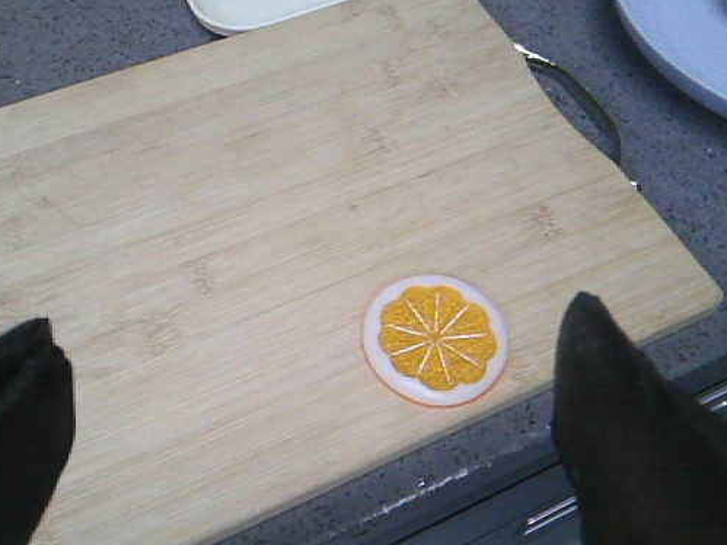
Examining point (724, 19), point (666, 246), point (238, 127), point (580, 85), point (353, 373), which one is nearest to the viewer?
point (353, 373)

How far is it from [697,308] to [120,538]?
0.24 m

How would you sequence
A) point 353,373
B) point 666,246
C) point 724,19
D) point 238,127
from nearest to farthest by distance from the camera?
point 353,373 → point 666,246 → point 238,127 → point 724,19

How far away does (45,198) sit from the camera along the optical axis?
0.33 metres

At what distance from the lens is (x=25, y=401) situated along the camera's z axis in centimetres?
9.0

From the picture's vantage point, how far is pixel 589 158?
34.6cm

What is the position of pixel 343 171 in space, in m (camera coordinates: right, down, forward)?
(-0.010, -0.049, 0.341)

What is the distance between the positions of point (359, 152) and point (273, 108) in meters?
0.05

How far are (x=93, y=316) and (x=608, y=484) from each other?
0.25 meters

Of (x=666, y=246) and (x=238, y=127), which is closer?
(x=666, y=246)

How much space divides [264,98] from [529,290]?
6.50 inches

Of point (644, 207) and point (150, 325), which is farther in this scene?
point (644, 207)

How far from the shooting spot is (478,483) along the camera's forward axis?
0.991 ft

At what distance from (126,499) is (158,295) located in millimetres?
83

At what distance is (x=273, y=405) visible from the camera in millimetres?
285

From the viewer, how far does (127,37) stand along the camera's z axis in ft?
1.34

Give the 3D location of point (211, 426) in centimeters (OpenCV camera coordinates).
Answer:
(-5.9, 5.9, 28.1)

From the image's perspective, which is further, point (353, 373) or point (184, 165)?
point (184, 165)

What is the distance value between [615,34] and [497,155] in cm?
13.1

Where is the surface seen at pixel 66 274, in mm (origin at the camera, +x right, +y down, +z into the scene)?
(-131, 1, 312)

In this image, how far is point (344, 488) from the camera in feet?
0.91

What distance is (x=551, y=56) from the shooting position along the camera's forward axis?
0.40 metres

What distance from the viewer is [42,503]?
0.10 m
